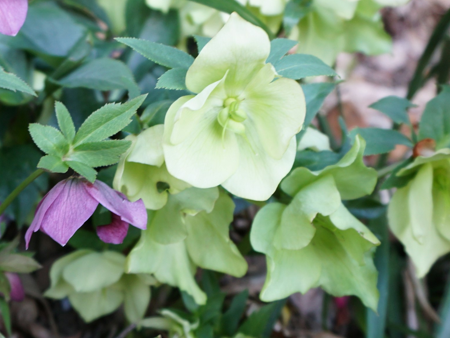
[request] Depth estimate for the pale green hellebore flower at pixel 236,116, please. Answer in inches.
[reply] roughly 11.1 inches
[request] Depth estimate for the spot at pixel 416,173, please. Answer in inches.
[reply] roughly 13.4 inches
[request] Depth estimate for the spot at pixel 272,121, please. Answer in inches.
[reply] roughly 11.0 inches
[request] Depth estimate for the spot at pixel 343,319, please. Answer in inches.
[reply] roughly 17.6 inches
